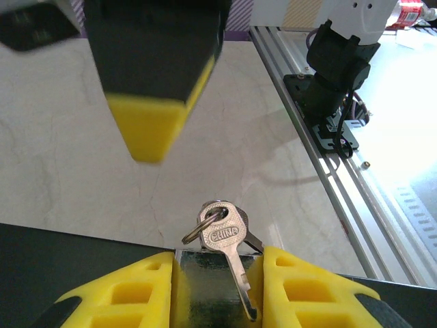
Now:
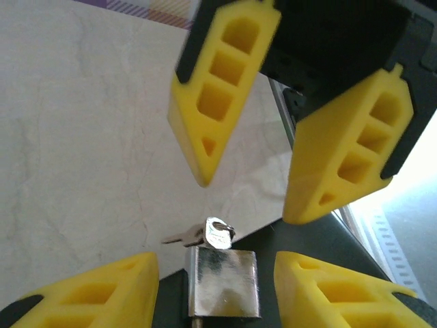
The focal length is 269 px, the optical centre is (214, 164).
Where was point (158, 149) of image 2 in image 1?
[164, 160]
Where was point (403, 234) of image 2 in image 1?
[433, 201]
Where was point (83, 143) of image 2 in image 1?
[96, 167]
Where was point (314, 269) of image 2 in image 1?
on the gripper
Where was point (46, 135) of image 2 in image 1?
[63, 165]
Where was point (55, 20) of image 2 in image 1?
[59, 60]
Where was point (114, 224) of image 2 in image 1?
[132, 236]
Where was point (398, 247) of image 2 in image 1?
[429, 217]
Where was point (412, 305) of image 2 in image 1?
on the gripper
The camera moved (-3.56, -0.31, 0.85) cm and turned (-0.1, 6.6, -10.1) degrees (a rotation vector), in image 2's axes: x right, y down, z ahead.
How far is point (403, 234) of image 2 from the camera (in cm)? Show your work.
Match in image 1: (433, 201)
Lens distortion: small
Corrected for the turn = (433, 201) rotated by (0.1, -6.6, 10.1) degrees = (377, 230)
Parallax in x = 377 − 403 = -26 px
Pixels from centre = 377 − 214 = 163 px
Depth = (focal length × move right − pixels from centre × move ahead) / parallax = (269 × (-3.56) − 163 × 0.85) / (-26) = (-957.64 − 138.55) / (-26) = -1096.19 / (-26) = 42.2 cm
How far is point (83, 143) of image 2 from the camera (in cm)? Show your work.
Match in image 1: (96, 167)
Lens distortion: small
Corrected for the turn = (96, 167) rotated by (0.1, -6.6, 10.1) degrees = (59, 142)
Parallax in x = 59 − 83 = -24 px
Pixels from centre = 59 − 214 = -155 px
Depth = (focal length × move right − pixels from centre × move ahead) / parallax = (269 × (-3.56) − (-155) × 0.85) / (-24) = (-957.64 − (-131.75)) / (-24) = -825.89 / (-24) = 34.4 cm
